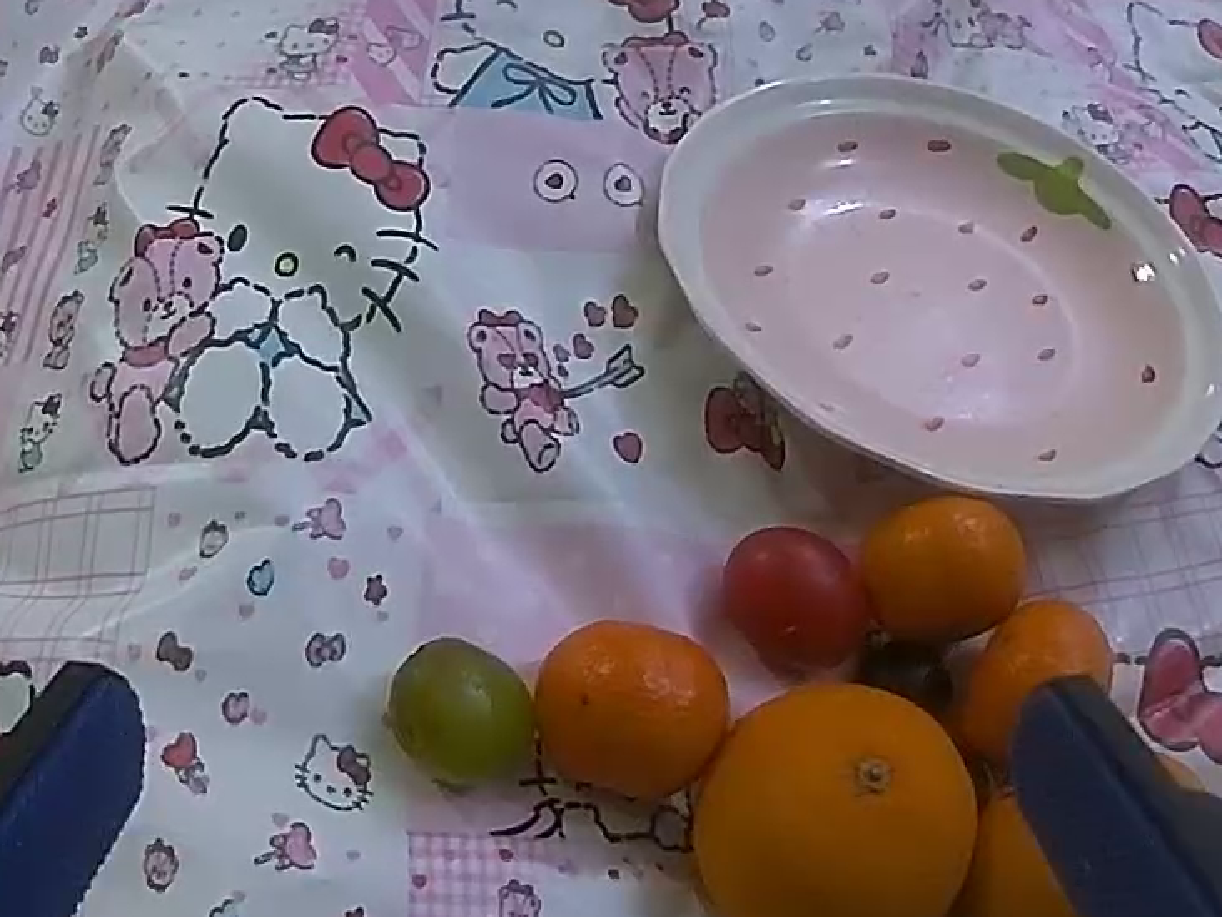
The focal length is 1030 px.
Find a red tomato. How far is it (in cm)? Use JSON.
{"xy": [795, 597], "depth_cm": 24.3}
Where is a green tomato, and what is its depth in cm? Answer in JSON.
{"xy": [461, 702], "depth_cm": 21.1}
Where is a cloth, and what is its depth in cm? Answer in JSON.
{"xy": [266, 363], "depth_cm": 27.0}
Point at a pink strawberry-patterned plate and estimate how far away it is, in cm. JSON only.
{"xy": [944, 281], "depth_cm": 34.1}
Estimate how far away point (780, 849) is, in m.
0.188
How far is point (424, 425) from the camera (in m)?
0.276
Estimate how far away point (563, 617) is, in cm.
25.1
